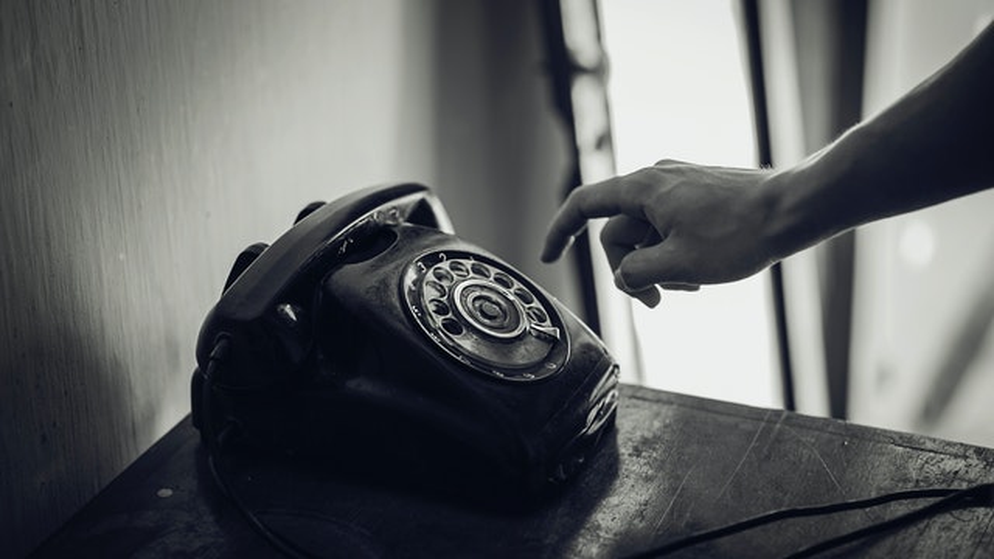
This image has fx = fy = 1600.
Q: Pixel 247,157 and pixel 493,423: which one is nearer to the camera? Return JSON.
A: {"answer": "pixel 493,423"}
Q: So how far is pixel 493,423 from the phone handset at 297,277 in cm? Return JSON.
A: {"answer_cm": 14.9}
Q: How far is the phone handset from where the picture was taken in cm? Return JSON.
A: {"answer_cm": 96.7}
